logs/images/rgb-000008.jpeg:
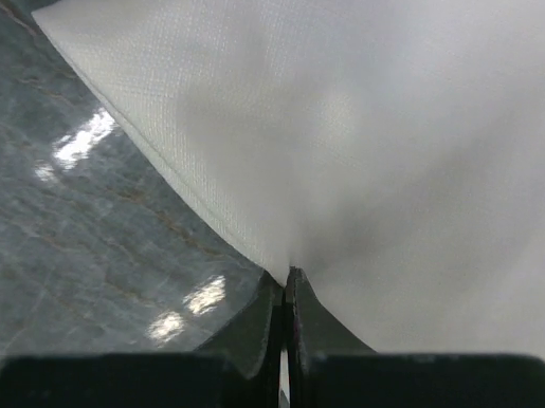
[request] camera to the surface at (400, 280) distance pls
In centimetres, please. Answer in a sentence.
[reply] Relative to the camera, the surface at (400, 280) sits at a depth of 14.9 cm.
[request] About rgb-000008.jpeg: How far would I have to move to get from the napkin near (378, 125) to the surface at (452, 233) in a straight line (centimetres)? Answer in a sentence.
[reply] Between the napkin near (378, 125) and the surface at (452, 233), the distance is 4.7 cm.
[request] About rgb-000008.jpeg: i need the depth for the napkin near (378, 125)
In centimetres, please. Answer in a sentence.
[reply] Along the camera's viewing axis, the napkin near (378, 125) is 13.9 cm out.
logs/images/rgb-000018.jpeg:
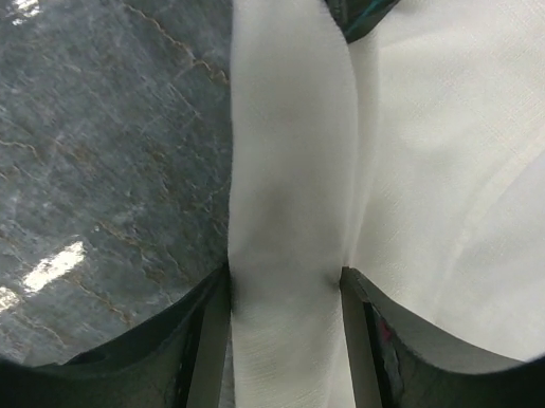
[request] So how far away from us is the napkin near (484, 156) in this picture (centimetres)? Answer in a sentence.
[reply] Measured from the camera, the napkin near (484, 156) is 16.7 cm away.
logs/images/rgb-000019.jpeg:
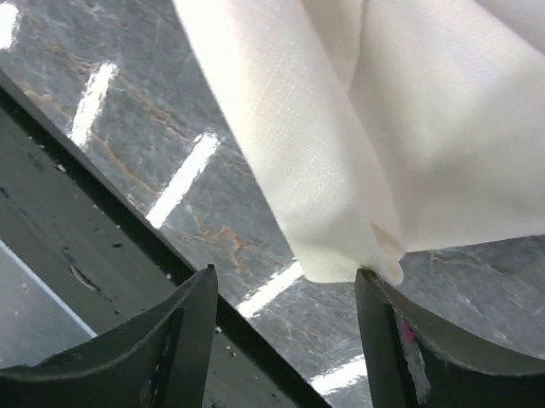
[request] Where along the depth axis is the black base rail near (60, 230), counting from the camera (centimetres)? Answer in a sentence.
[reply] The depth at the black base rail near (60, 230) is 27.9 cm.
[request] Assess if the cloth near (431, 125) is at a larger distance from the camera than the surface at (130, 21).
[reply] No
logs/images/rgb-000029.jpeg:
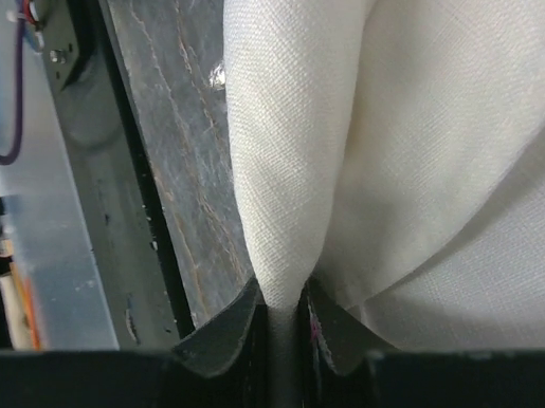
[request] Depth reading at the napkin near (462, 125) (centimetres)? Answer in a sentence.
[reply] From the viewpoint of this photo, the napkin near (462, 125) is 9.8 cm away.
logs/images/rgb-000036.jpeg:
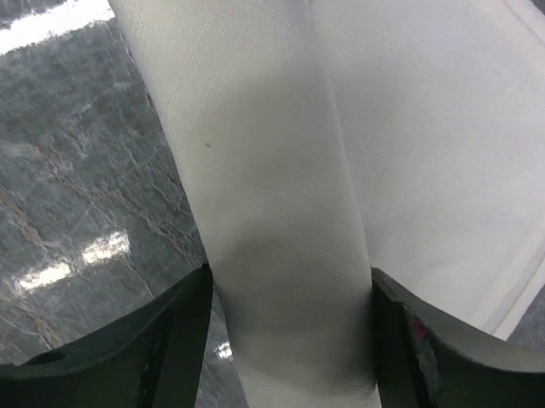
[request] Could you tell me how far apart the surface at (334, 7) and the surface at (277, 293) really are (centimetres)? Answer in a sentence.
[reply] The 3D distance between the surface at (334, 7) and the surface at (277, 293) comes to 9.4 cm.
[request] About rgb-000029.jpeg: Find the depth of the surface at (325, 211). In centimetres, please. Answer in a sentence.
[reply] Looking through the camera, the surface at (325, 211) is about 10.9 cm away.
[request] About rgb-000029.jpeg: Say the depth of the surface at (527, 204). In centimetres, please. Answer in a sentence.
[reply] From the look of it, the surface at (527, 204) is 9.2 cm from the camera.
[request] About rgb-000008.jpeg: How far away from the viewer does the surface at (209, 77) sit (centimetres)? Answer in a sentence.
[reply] The distance between the lens and the surface at (209, 77) is 12.8 cm.
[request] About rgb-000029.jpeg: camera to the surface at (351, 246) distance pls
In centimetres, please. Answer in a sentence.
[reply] The camera is separated from the surface at (351, 246) by 12.7 cm.
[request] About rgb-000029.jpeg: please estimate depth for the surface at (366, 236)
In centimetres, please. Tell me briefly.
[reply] The depth of the surface at (366, 236) is 12.3 cm.
